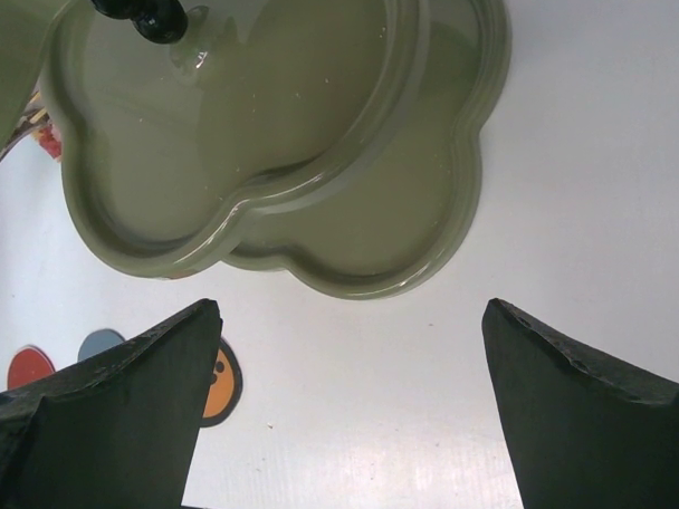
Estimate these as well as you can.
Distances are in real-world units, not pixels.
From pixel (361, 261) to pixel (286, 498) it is 7.5 inches.
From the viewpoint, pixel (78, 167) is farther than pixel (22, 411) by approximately 7.9 inches.
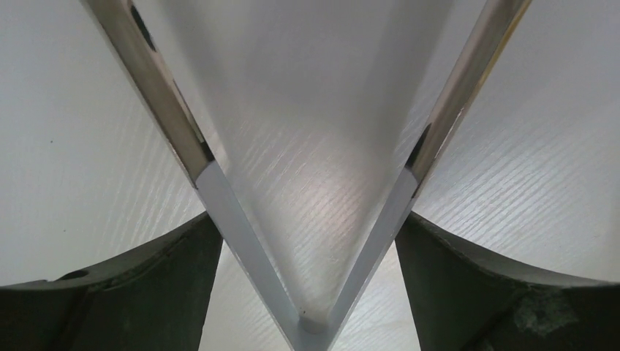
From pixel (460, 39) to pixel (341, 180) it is 2.9 inches.
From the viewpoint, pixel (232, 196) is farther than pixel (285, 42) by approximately 1.6 inches.
